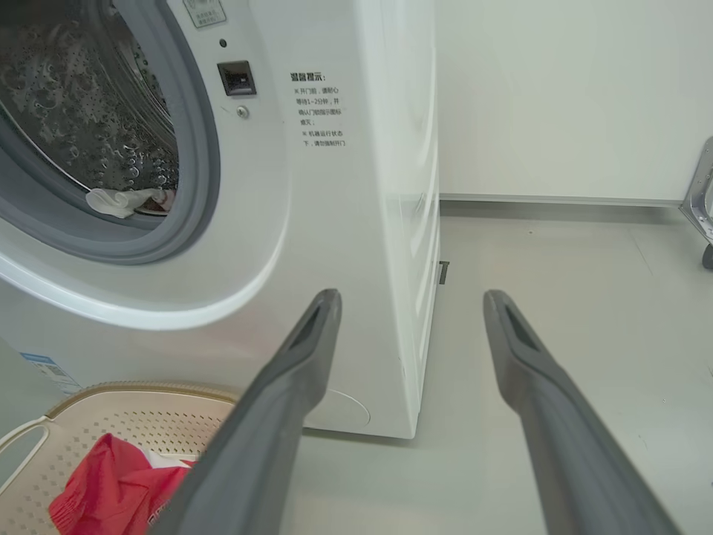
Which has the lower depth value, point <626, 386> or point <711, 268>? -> point <626, 386>
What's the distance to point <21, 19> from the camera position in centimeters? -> approximately 42.6 cm
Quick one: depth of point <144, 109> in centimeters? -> approximately 62.3 cm
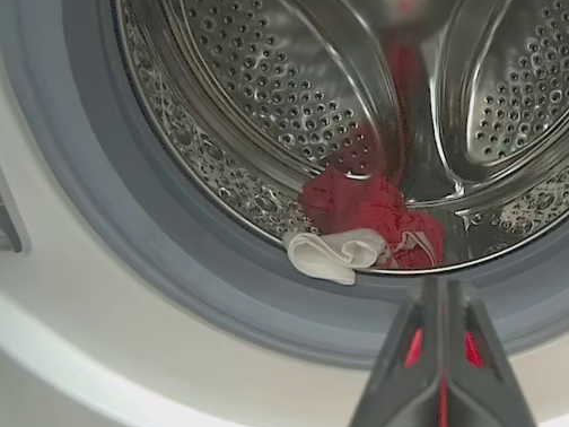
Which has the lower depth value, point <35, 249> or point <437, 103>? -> point <35, 249>
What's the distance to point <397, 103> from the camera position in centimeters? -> approximately 56.6 cm
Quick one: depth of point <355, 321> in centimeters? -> approximately 29.2 cm
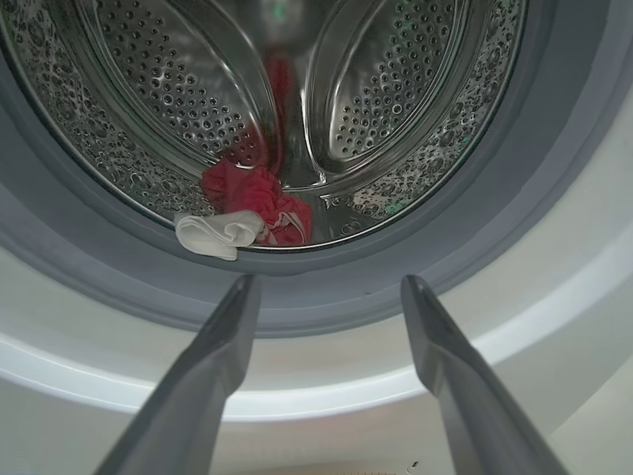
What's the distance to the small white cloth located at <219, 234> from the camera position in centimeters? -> approximately 24.6 cm
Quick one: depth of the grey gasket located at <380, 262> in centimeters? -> approximately 22.0 cm
